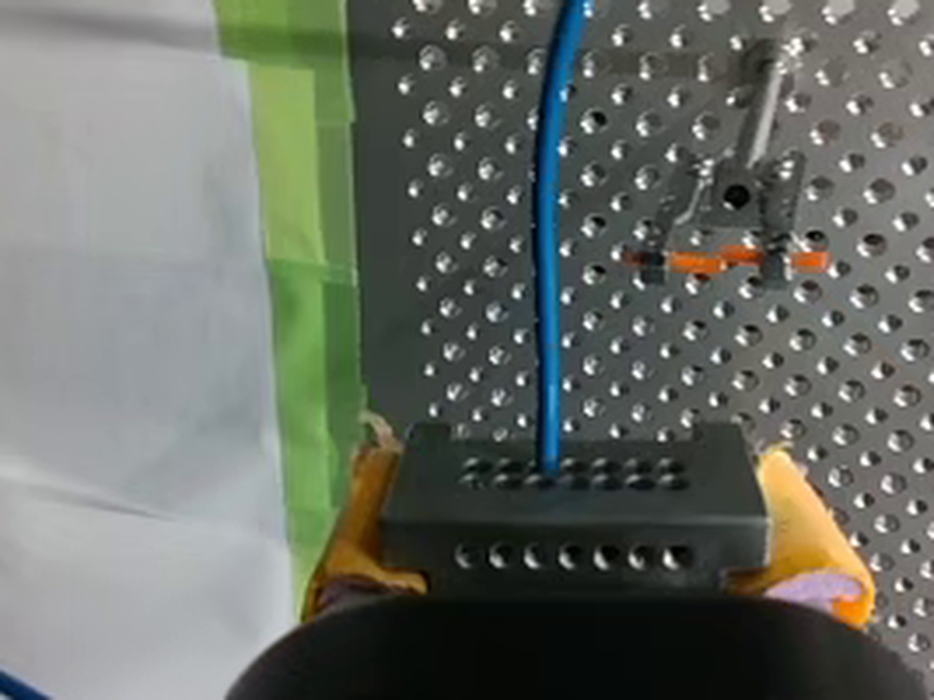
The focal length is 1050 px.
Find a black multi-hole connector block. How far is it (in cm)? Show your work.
Position in the image: (648, 519)
Edge pixels: (383, 509), (764, 509)
Span in pixels = 764 - 383 = 381 px
True span ≈ 4.1 cm
Distance from the camera = focal length * true span / span in pixels = 1050 * 4.1 / 381 = 11.3 cm
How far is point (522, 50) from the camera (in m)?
0.371
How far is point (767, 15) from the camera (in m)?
0.347
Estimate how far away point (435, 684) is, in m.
0.078
